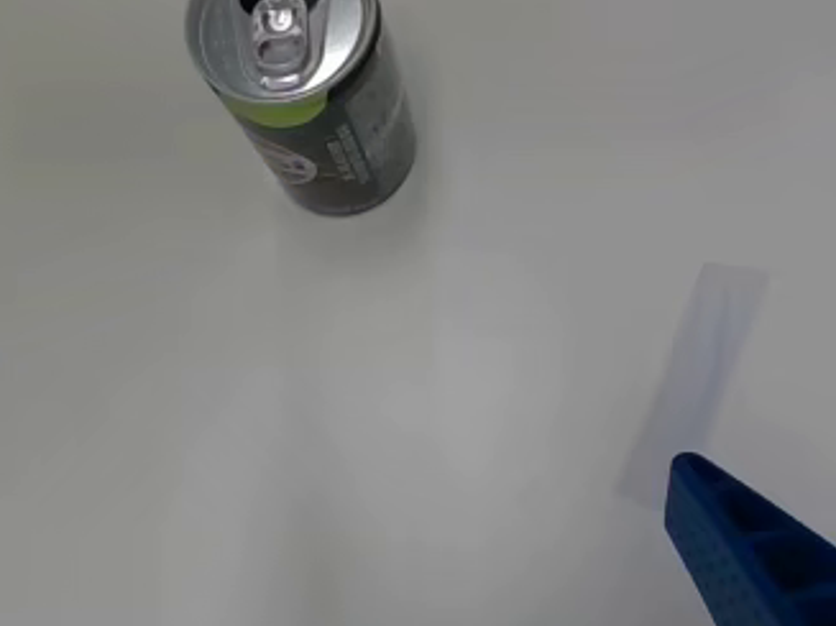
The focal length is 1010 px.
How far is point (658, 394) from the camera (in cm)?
32.0
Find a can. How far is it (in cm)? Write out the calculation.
Position in the image: (302, 47)
Edges: (234, 111), (387, 35)
Apparent size = √((387 − 234)² + (111 − 35)²) = 171 px
Physical size ≈ 4.6 cm
Distance = focal length × physical size / apparent size = 1010 × 4.6 / 171 = 27.2 cm
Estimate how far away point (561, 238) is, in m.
0.34
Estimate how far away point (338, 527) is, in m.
0.33
